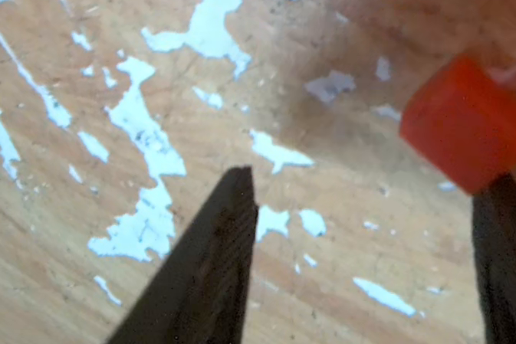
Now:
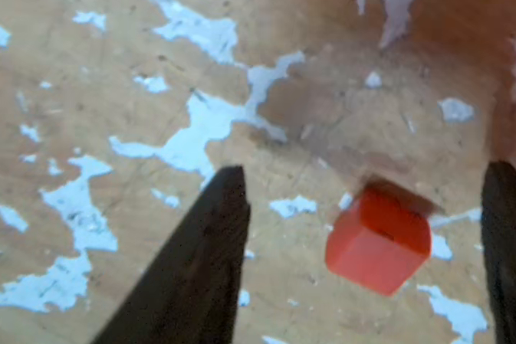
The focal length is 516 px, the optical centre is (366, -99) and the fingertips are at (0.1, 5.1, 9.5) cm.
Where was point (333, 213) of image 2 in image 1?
[375, 88]
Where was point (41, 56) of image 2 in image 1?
out of view
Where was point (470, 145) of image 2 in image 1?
out of view
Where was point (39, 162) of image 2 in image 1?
[96, 73]
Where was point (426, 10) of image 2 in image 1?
out of view
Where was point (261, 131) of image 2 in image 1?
out of view
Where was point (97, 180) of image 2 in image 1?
[146, 86]
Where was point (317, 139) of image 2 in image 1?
out of view
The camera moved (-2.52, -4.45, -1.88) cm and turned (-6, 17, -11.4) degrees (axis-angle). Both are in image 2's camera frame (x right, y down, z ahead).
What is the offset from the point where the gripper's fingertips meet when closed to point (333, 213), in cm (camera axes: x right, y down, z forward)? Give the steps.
Same point in image 1: (375, 88)
Lens distortion: small
With the camera's turn undone = (375, 88) rotated by (6, -17, 11.4) degrees = (188, 19)
Disparity in y = 19 - 213 = -194 px
Pixels from centre = 19 - (-99) = 118 px
Depth = (focal length * move down - pixels from centre * move ahead) / disparity = (516 * (-4.45) - 118 * (-1.88)) / (-194) = (-2296.2 - (-221.84)) / (-194) = -2074.36 / (-194) = 10.7 cm
Right of the camera ~ -0.7 cm
Down from the camera ~ 6.0 cm
From the fingertips = (right, down, depth) - fingertips = (-0.7, 6.0, 10.7) - (0.1, 5.1, 9.5) = (-0.8, 0.9, 1.2) cm
Between the fingers? maybe
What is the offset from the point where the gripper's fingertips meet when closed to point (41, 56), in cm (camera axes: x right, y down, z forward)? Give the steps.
Same point in image 1: out of view, so can't triangulate
Estimated depth ~ 10.1 cm
Right of the camera ~ -6.4 cm
Down from the camera ~ 2.8 cm
From the fingertips = (right, down, depth) - fingertips = (-6.4, 2.8, 10.1) - (0.1, 5.1, 9.5) = (-6.5, -2.3, 0.6) cm
Between the fingers? no
